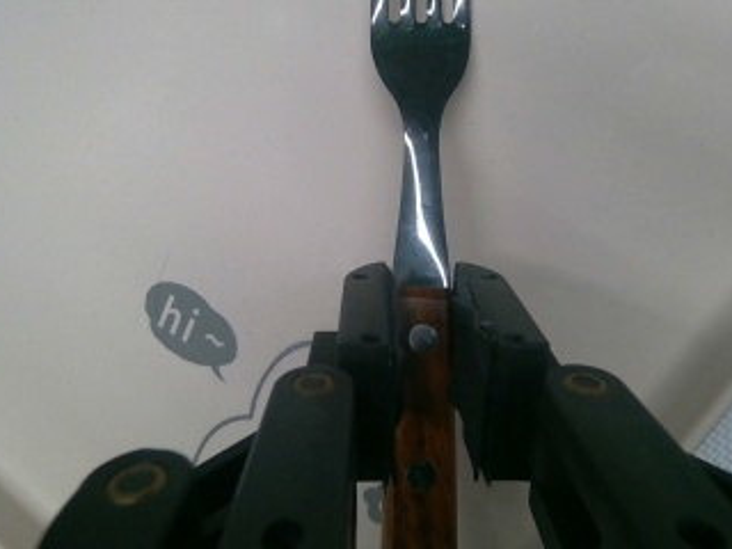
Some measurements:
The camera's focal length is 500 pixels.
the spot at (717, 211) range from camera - 10.8 centimeters
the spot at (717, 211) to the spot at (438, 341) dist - 7.2 centimeters
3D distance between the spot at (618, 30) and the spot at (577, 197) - 3.9 centimeters
